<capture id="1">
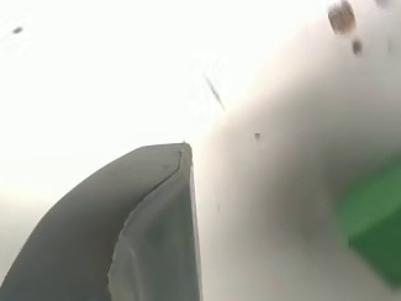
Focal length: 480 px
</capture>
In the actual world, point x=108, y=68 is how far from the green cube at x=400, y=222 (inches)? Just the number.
6.0
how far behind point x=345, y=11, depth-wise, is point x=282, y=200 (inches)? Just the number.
1.6
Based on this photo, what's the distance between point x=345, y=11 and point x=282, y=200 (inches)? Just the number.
3.8
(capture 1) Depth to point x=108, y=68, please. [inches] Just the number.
9.1
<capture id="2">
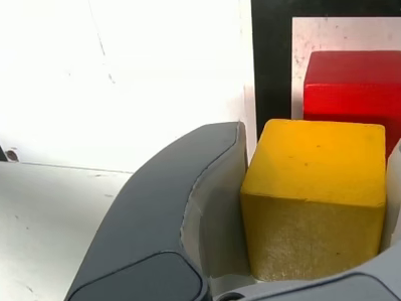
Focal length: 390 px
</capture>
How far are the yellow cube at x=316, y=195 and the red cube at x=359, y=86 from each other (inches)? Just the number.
2.1
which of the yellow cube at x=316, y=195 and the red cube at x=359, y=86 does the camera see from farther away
red cube
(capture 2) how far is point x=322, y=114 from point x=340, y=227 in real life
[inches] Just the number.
2.2
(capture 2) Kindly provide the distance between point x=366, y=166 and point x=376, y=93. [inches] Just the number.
1.5
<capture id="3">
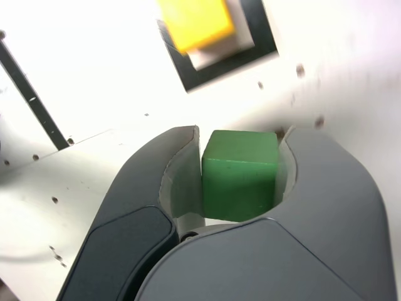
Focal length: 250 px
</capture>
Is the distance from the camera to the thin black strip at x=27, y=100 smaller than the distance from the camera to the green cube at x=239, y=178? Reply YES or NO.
NO
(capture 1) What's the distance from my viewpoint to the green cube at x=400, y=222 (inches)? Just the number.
8.4
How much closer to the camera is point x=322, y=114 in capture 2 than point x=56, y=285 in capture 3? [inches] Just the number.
11.2
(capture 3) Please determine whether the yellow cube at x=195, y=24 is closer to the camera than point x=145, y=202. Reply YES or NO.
NO
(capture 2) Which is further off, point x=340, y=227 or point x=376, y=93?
point x=376, y=93
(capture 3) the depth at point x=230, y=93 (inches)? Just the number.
9.9
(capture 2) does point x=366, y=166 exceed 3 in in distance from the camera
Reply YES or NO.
YES
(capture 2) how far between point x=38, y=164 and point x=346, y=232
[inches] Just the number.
8.6
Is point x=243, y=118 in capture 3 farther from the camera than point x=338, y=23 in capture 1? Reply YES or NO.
YES
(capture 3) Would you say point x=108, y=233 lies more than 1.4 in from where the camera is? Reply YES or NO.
YES
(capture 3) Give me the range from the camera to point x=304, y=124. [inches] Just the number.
9.8
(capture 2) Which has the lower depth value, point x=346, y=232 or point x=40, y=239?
point x=346, y=232
